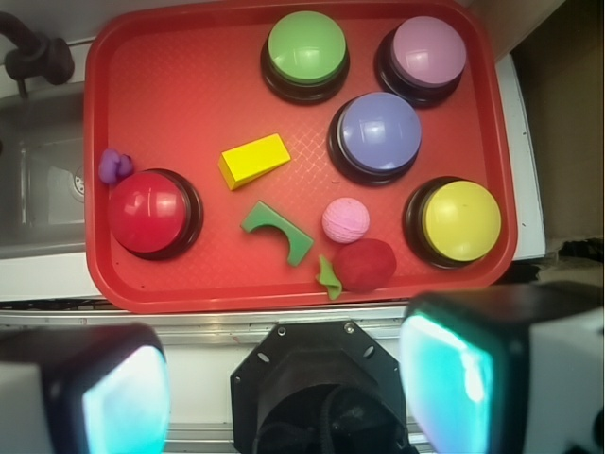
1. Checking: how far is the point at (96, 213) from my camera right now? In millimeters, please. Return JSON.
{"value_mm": 281}
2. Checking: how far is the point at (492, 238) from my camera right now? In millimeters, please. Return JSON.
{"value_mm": 259}
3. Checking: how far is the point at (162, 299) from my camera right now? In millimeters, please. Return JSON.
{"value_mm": 282}
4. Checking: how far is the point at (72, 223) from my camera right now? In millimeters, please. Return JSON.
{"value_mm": 301}
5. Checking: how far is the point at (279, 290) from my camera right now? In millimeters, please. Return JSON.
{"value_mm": 282}
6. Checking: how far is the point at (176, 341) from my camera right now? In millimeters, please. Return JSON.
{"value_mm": 287}
